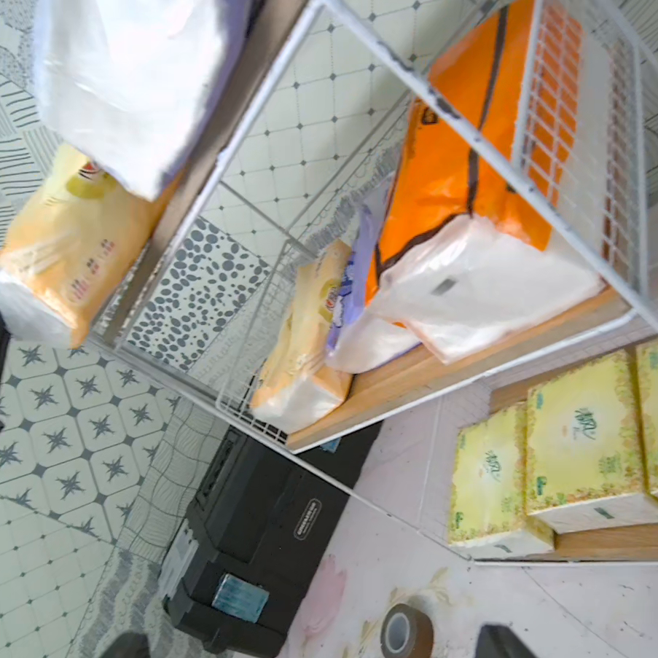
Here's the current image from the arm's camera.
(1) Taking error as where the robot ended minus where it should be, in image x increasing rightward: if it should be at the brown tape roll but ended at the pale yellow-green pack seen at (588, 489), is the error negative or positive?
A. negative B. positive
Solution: B
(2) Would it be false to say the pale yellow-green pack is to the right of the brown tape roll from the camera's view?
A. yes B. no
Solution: B
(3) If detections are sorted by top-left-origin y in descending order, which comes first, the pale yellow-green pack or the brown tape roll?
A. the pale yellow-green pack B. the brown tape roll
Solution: B
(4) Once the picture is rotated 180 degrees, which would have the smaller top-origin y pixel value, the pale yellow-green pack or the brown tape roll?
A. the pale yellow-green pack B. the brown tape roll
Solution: B
